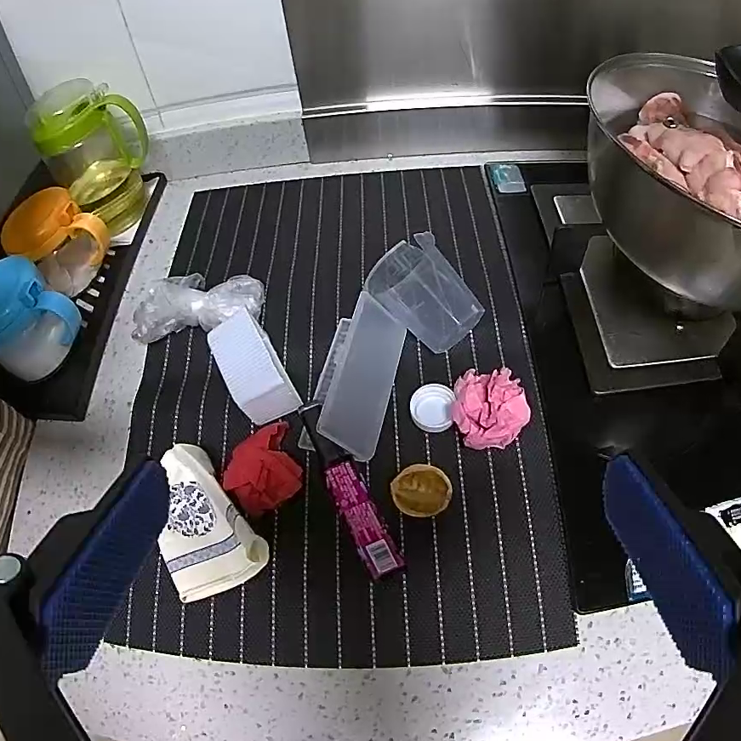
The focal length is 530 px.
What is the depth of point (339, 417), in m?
0.32
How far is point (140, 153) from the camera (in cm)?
47.1
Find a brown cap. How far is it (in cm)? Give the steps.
Pixel: (422, 491)
Edges: (390, 491), (453, 491)
Size in the image = 453 - 390 = 63 px
Real size ≈ 3.9 cm
Depth = focal length × real size / size in the image = 530 × 3.9 / 63 = 32.8 cm
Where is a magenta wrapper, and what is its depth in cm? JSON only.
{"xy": [362, 519], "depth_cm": 29.1}
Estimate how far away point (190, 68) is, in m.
0.46
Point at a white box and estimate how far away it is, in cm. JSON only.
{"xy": [253, 365], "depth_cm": 33.4}
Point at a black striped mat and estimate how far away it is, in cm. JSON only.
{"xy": [452, 604], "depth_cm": 27.7}
